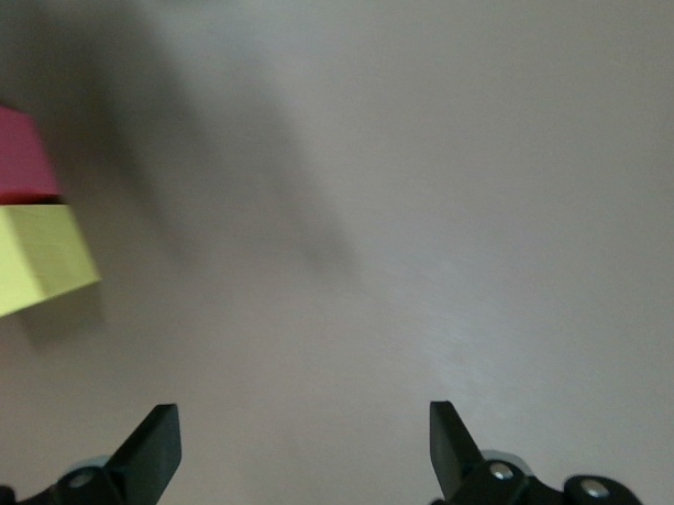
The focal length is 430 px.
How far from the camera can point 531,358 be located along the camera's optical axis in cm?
32.2

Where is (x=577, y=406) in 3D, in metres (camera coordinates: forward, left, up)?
(0.326, -0.185, -0.119)

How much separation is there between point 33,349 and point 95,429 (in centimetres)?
7.7

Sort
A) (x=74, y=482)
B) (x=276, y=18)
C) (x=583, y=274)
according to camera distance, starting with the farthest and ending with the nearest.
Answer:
(x=583, y=274)
(x=276, y=18)
(x=74, y=482)

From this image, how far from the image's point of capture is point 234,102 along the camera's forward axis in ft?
0.982

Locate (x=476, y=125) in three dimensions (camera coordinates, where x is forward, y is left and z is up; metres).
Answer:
(0.302, -0.099, 0.090)

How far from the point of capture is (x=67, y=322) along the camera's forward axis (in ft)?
1.030

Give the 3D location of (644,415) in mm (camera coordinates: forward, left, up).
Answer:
(327, -237, -125)

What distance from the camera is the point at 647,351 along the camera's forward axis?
1.053ft

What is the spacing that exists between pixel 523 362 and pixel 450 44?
238mm

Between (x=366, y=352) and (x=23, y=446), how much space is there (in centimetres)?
27.5

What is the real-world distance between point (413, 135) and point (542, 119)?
9.3cm

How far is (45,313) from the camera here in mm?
313

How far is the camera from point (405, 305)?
31.7 cm

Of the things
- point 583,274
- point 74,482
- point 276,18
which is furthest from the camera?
point 583,274

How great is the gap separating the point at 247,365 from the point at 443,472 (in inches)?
8.49

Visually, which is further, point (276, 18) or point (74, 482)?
point (276, 18)

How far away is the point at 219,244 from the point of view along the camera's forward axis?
31.0cm

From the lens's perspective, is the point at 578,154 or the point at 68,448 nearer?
the point at 578,154

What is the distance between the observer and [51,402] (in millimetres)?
321

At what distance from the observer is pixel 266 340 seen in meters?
0.318

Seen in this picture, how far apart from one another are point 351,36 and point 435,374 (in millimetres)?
253
